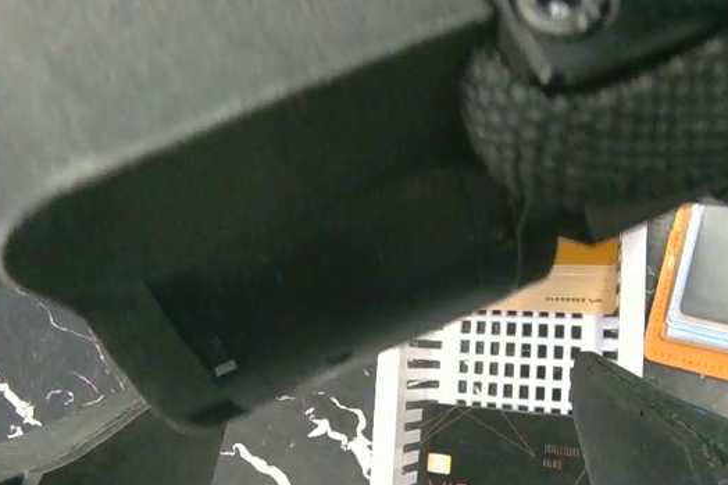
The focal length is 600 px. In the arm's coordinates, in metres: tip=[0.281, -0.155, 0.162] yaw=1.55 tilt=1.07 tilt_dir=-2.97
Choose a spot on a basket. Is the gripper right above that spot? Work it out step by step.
Basket: pixel (489, 363)
Where the gripper would land: (397, 364)
Offset right in the picture ≈ -0.006 m (as if seen from straight overhead; perspective puts the point's pixel right of the landing spot)
Offset up in the picture ≈ 0.007 m
Picture right, in the arm's axes = (cos(yaw), sin(yaw)) = (cos(1.55), sin(1.55)) = (0.021, 1.000)
Picture up, in the arm's axes = (-sin(yaw), cos(yaw)) = (-1.000, 0.021)
Move = offset right * picture right + offset up * picture up = -0.006 * (0.021, 1.000) + 0.007 * (-1.000, 0.021) = (-0.007, -0.006) m
Target = tip + move = (0.281, -0.155) + (-0.007, -0.006) = (0.274, -0.161) m
Length of the move = sqrt((-0.007)^2 + (-0.006)^2) = 0.009 m
Lined up (within 0.02 m)? 0.009 < 0.02, so yes
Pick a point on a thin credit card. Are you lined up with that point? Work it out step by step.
Thin credit card: pixel (502, 467)
Where the gripper would land: (397, 364)
Offset right in the picture ≈ 0.000 m
Offset up in the picture ≈ -0.040 m
Picture right, in the arm's axes = (cos(yaw), sin(yaw)) = (cos(1.55), sin(1.55)) = (0.021, 1.000)
Picture up, in the arm's axes = (-sin(yaw), cos(yaw)) = (-1.000, 0.021)
Move = offset right * picture right + offset up * picture up = 0.000 * (0.021, 1.000) + (-0.040) * (-1.000, 0.021) = (0.040, -0.001) m
Target = tip + move = (0.281, -0.155) + (0.040, -0.001) = (0.321, -0.156) m
Length of the move = sqrt(0.040^2 + (-0.001)^2) = 0.040 m
Lined up (within 0.02 m)? 0.040 >= 0.02, so no
